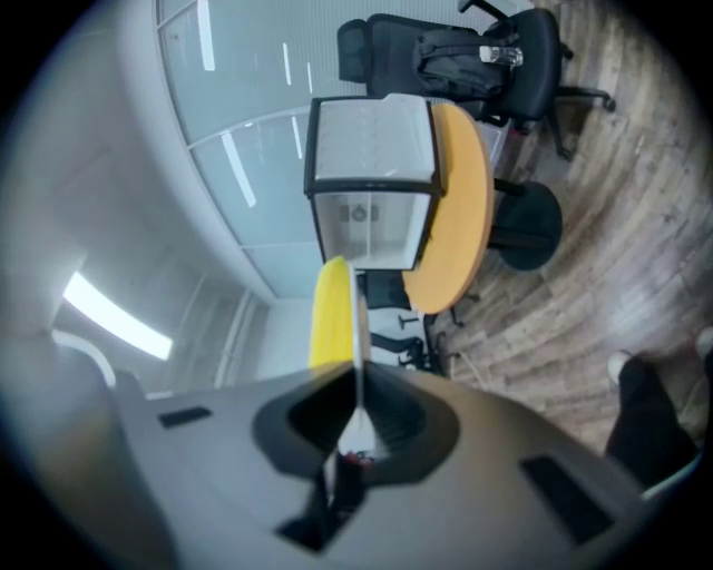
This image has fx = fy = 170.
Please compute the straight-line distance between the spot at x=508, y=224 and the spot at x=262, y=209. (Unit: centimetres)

approx. 190.1 cm

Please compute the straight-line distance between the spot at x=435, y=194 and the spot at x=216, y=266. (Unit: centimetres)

approx. 254.1 cm

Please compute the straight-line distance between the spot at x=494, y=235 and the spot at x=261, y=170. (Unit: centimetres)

approx. 149.6 cm

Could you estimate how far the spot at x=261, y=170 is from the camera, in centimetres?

approx. 100.7 cm

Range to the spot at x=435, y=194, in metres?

approx. 0.489 m

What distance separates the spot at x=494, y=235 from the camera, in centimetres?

approx. 59.9 cm

